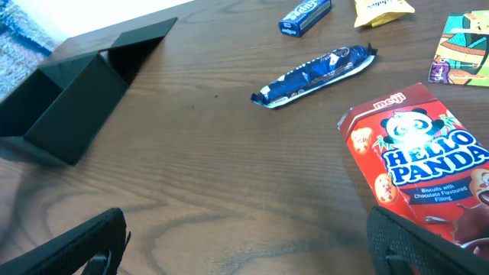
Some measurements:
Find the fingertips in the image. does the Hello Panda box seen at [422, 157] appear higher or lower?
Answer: Higher.
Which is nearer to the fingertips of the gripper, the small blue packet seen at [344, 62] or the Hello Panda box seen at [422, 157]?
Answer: The Hello Panda box.
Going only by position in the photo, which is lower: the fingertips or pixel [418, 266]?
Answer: Pixel [418, 266].
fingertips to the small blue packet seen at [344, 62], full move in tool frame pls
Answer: Right 111 mm, up 32 mm and forward 211 mm.
